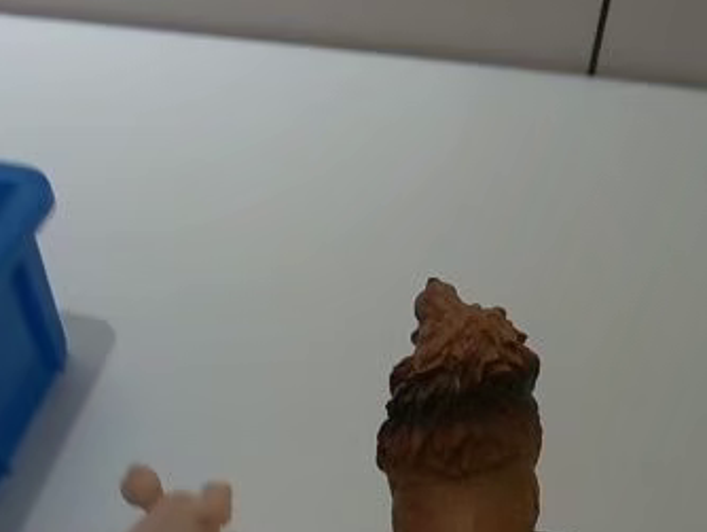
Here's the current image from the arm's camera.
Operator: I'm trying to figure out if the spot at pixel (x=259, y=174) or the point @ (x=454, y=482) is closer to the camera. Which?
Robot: the point @ (x=454, y=482)
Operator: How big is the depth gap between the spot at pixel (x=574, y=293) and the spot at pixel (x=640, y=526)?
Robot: ~9.0 cm
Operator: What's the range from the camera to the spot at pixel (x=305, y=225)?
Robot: ~38.5 cm
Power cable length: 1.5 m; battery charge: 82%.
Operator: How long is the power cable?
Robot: The power cable is 1.5 m long.
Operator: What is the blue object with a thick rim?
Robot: It is a plastic bin or tub, only partly in view.
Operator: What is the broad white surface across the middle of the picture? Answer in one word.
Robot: Table
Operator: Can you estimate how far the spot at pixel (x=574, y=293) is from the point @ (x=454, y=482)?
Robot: ~21.3 cm
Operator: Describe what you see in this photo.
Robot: A plain white surface fills most of the view, with a grey area and a thin dark line behind it. Part of a blue plastic container is at the left edge. At the bottom are a brown figure with a textured, tufted top and dark band, and a small blurry light-tan object with rounded knobs.
